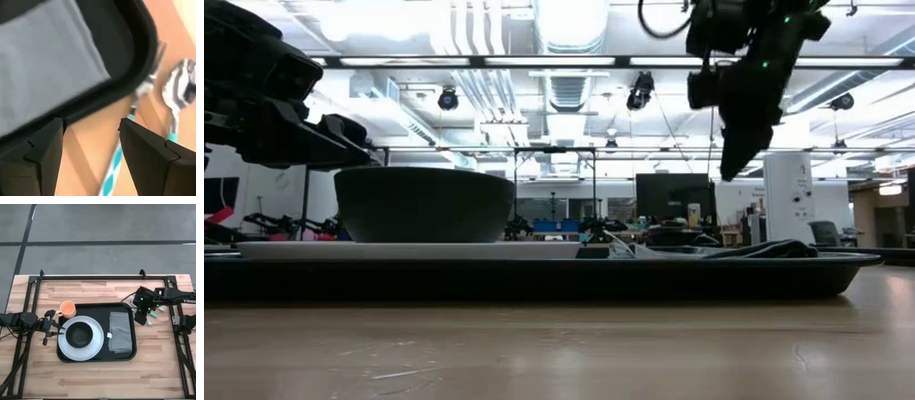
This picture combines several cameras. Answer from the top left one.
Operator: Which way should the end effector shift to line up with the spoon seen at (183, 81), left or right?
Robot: right
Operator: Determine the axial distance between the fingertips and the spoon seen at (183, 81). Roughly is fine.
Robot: 10 cm
